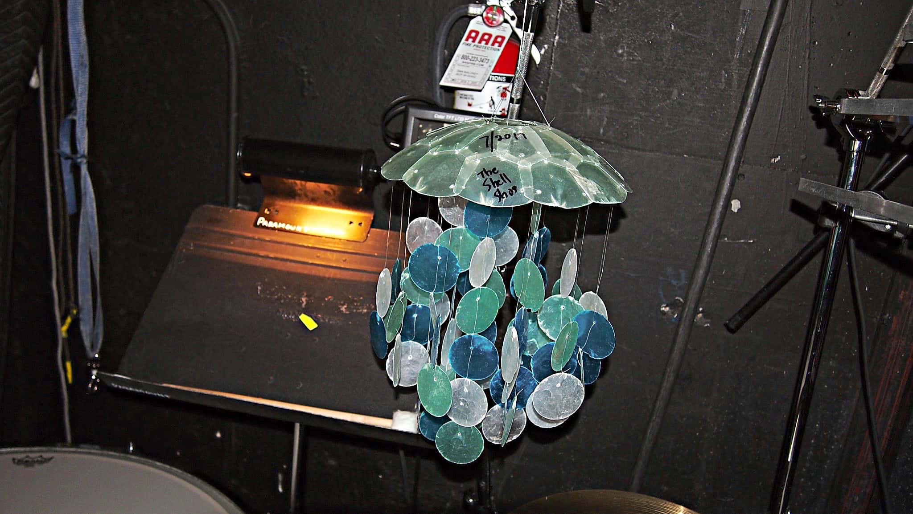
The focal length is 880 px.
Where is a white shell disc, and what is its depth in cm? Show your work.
Position in the image: (558, 396)
Endpoints: (534, 408), (581, 383)
Apparent size = √((581 - 534)² + (408 - 383)²) = 53 px
Physical size ≈ 5.5 cm
Depth = focal length · physical size / apparent size = 880 · 5.5 / 53 = 91.3 cm
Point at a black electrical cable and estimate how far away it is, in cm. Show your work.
Position in the image: (395, 112)
Endpoints: (384, 141), (413, 95)
Apparent size = √((413 - 384)² + (141 - 95)²) = 54 px
Physical size ≈ 7.6 cm
Depth = focal length · physical size / apparent size = 880 · 7.6 / 54 = 123.9 cm
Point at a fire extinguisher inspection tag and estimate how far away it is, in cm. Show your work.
Position in the image: (476, 55)
Endpoints: (454, 87), (502, 23)
Apparent size = √((502 - 454)² + (87 - 23)²) = 80 px
Physical size ≈ 10.5 cm
Depth = focal length · physical size / apparent size = 880 · 10.5 / 80 = 115.5 cm
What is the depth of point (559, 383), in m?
0.900
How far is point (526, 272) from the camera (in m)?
0.882
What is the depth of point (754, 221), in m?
1.176
